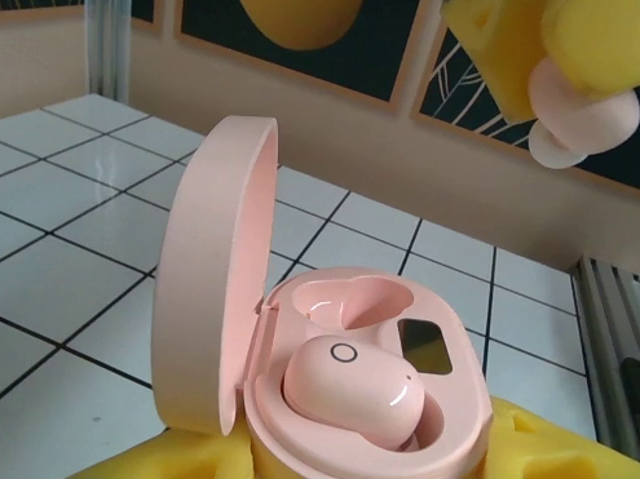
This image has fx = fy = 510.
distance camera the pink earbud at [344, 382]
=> 7.2 centimetres.
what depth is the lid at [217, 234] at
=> 6.4 centimetres.
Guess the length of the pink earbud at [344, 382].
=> 2.0 centimetres.
